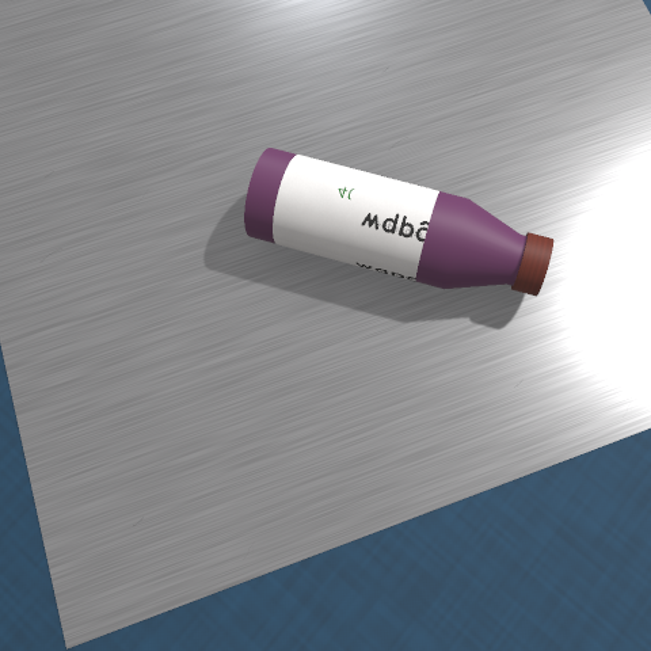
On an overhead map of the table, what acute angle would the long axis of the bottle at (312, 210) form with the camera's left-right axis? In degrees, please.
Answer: 17
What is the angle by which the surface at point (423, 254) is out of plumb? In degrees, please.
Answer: 44
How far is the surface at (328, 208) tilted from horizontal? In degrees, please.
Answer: 21
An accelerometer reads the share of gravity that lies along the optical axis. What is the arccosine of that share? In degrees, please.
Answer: 18
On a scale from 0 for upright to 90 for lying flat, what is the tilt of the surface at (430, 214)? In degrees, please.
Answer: 87
